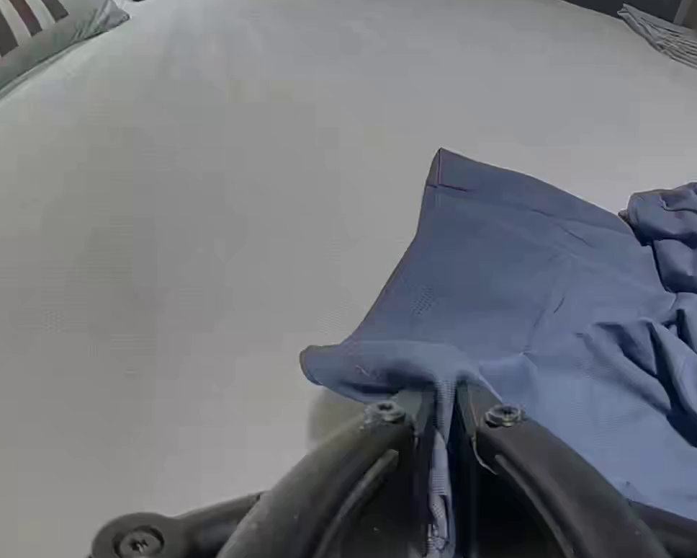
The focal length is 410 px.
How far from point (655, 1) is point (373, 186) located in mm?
3032

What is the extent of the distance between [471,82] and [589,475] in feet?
1.509

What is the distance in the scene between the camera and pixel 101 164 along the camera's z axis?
31.1 centimetres

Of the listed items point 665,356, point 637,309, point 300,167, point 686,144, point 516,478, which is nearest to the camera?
point 516,478

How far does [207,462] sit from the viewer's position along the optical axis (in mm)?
180

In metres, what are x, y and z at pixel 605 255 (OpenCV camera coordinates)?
(0.175, -0.012, 0.242)

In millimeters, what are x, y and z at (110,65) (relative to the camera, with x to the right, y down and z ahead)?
(-321, -246, 428)

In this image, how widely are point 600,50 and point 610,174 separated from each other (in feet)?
1.603

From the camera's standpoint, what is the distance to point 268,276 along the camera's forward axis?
24.7 cm

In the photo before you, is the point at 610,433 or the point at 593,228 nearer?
the point at 610,433

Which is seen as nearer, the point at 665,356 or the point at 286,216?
the point at 665,356

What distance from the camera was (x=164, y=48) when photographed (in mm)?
460

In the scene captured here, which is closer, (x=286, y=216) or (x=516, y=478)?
(x=516, y=478)

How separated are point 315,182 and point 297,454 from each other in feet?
0.629

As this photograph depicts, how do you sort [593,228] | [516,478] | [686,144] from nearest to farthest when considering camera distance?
[516,478]
[593,228]
[686,144]

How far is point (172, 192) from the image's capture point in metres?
0.292

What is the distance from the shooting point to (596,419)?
172mm

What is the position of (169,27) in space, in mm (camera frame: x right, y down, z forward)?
(-294, -355, 512)

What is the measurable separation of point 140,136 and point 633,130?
1.769ft

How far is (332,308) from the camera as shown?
0.765 ft

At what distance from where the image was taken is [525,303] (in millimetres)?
220

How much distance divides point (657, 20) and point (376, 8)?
0.944m

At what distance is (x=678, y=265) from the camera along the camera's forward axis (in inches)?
8.74
